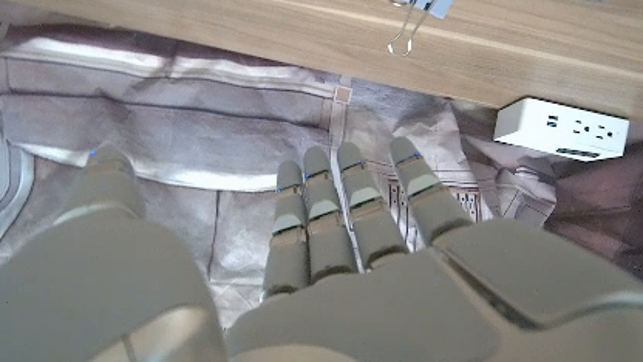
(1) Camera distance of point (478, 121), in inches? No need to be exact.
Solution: approx. 22in
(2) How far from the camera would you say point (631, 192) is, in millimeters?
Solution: approx. 550mm
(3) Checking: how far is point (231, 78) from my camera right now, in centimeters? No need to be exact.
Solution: approx. 58cm
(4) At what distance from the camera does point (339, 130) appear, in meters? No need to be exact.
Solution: approx. 0.56m
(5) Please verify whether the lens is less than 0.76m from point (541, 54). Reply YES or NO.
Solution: YES
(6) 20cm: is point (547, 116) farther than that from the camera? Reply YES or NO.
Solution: YES
